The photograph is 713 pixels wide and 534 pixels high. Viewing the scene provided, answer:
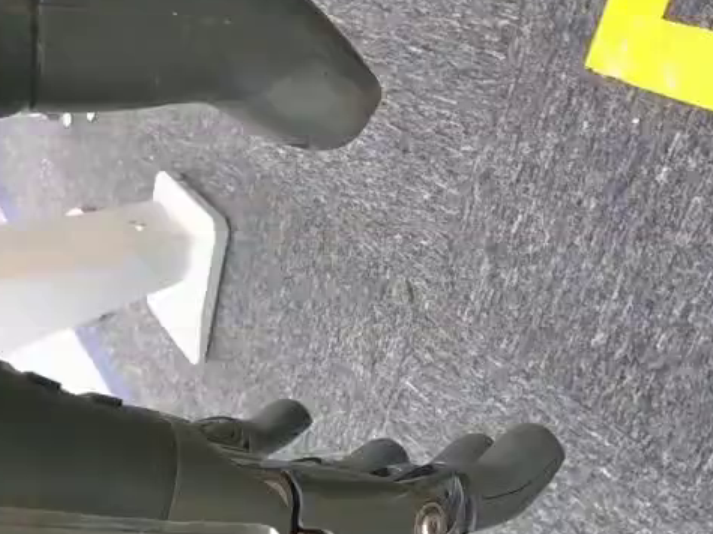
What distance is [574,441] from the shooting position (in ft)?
2.098

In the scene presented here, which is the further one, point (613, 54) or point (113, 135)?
point (113, 135)

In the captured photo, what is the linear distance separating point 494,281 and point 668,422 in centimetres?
22.2

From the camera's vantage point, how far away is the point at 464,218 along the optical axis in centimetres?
72.0

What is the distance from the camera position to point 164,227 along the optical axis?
1.194 metres

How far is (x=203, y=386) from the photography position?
123.0 cm

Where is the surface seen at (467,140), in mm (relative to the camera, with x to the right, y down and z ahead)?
(122, -138, 707)

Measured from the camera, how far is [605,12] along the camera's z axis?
1.884 ft

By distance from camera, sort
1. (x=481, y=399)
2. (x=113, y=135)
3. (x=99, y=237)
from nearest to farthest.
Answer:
1. (x=481, y=399)
2. (x=99, y=237)
3. (x=113, y=135)

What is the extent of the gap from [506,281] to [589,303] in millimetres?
97

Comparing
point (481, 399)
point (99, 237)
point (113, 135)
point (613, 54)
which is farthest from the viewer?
point (113, 135)

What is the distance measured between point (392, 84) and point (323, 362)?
0.400m

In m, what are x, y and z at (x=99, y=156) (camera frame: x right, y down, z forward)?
(-0.577, -0.248, 1.485)

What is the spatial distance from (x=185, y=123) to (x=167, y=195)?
0.138 metres

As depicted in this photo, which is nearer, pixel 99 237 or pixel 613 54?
pixel 613 54

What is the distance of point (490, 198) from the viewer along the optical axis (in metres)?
0.691

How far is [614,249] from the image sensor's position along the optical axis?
58.8 cm

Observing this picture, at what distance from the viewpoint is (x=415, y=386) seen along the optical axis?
31.69 inches

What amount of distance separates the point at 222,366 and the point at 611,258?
765 millimetres

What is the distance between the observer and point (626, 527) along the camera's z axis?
1.988ft

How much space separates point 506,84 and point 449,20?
10.8cm

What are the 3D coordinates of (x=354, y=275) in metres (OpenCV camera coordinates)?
(-0.001, 0.011, 0.873)

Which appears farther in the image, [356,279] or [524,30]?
[356,279]
